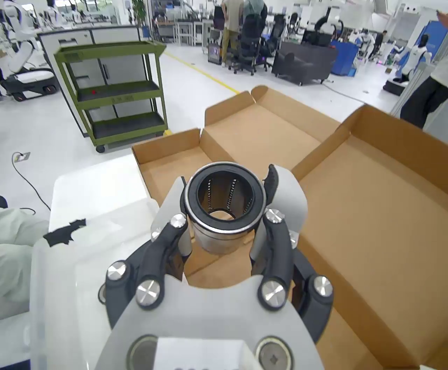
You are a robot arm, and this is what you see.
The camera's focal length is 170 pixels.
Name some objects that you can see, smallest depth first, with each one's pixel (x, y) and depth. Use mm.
- clear plastic bin: [70, 328], 231 mm
- brown cardboard box: [238, 126], 497 mm
- green utility cart: [115, 89], 1314 mm
- black office chair: [246, 55], 2953 mm
- black office chair: [292, 25], 2995 mm
- blue bin: [348, 52], 3079 mm
- black office chair: [268, 47], 3154 mm
- white humanoid robot: [368, 40], 3436 mm
- white humanoid robot: [75, 17], 3546 mm

